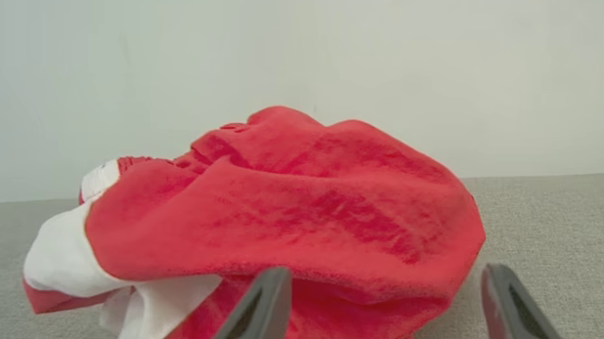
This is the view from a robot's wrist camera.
> Find the distance between pixel (391,204) and the camera.
about 7.9 inches
> What depth would a depth sensor at the camera report for pixel (40,185)?
about 33.2 inches
> Camera-to-pixel (346,252) range?
about 7.3 inches
> Pixel (352,56) is how far from the camera?
about 25.3 inches
> Tell me how far it is between pixel (40,185) and pixel (391,204).
about 30.7 inches
> quick q: pixel (545,154) under 10 inches from the cam? Answer yes or no.
no
> Kindly provide the distance between pixel (352,56) and pixel (346,252).
about 19.3 inches
